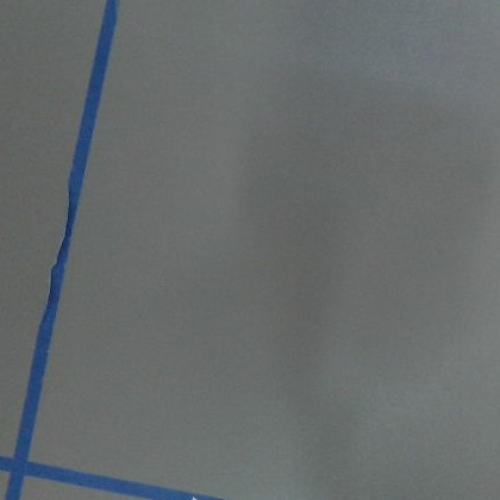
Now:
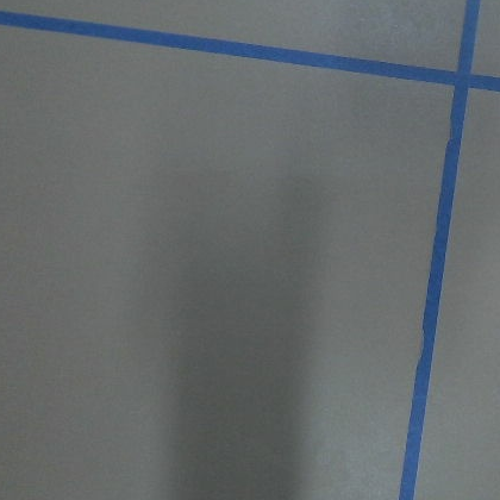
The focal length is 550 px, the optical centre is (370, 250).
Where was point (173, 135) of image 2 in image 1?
[395, 67]
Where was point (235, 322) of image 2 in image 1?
[446, 258]
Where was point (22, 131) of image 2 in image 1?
[242, 52]
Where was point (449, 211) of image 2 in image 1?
out of view
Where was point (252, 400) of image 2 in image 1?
[459, 335]
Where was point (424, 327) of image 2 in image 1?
out of view
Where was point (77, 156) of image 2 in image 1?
[298, 82]
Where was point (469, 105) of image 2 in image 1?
out of view
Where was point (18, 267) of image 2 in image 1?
[235, 190]
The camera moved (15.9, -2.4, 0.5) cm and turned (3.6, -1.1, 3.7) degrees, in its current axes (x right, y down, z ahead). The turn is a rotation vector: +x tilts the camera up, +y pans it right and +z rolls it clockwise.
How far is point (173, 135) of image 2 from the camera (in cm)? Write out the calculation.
Same point in image 1: (395, 67)
Lens distortion: small
With the camera's turn undone = (395, 67) rotated by (-3.6, 1.1, -3.7) degrees = (394, 103)
Disparity in x = 394 - 173 = 221 px
Pixels from centre = 394 - 370 = 24 px
Depth = (focal length · move right - pixels from centre · move ahead) / disparity = (550 · 15.9 - 24 · 0.5) / 221 = (8745 - 12) / 221 = 8733 / 221 = 39.5 cm
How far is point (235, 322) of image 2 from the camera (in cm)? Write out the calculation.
Same point in image 1: (446, 258)
Lens distortion: small
With the camera's turn undone = (446, 258) rotated by (-3.6, 1.1, -3.7) degrees = (458, 287)
Disparity in x = 458 - 235 = 223 px
Pixels from centre = 458 - 370 = 88 px
Depth = (focal length · move right - pixels from centre · move ahead) / disparity = (550 · 15.9 - 88 · 0.5) / 223 = (8745 - 44) / 223 = 8701 / 223 = 39.0 cm
